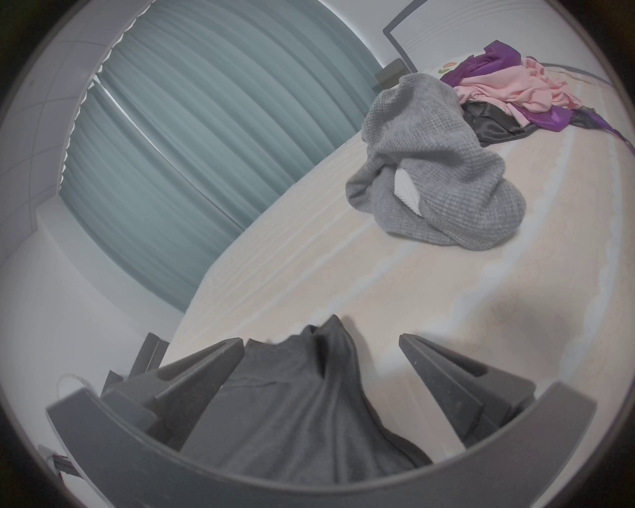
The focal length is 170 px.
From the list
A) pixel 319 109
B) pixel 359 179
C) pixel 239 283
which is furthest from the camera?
pixel 319 109

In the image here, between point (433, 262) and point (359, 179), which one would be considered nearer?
point (433, 262)

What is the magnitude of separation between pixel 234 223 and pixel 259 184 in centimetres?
41.3

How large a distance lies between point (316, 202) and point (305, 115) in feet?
3.408

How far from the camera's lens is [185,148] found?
3.233 feet

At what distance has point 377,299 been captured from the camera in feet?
0.458

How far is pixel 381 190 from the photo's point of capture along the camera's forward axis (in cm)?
18.2

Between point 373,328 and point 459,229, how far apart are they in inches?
3.84

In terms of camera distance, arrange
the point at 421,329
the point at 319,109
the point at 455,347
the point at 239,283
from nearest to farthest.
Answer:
1. the point at 455,347
2. the point at 421,329
3. the point at 239,283
4. the point at 319,109

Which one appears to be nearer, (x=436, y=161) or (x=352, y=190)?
(x=436, y=161)

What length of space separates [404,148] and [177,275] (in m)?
2.325

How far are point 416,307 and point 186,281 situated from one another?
229.3cm

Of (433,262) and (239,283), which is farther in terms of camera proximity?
(239,283)

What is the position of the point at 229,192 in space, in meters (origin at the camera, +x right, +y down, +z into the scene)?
(-0.709, -0.489, 1.242)

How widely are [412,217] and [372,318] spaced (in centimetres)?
9.4

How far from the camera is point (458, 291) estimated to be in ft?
0.318

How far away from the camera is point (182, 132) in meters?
0.914

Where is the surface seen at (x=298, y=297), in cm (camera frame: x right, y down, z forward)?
(-2.5, 5.6, 21.5)

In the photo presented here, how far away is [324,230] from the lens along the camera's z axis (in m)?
0.289

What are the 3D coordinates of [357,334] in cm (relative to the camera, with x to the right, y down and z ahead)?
(3.2, 6.5, 13.0)

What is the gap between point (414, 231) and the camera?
0.449ft

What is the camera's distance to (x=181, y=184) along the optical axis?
3.729 feet

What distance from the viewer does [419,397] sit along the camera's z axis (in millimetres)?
73
